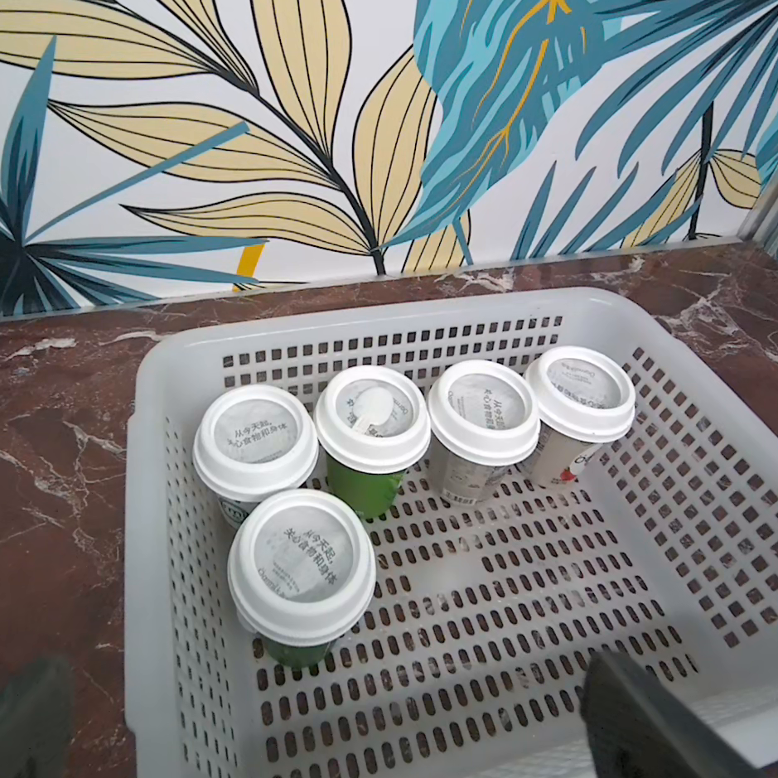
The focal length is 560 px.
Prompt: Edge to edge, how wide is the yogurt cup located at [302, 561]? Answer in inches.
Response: 2.7 inches

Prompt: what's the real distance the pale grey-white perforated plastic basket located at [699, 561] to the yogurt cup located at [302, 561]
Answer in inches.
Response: 10.0 inches

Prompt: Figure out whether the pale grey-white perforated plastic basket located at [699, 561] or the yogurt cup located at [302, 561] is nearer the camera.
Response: the yogurt cup

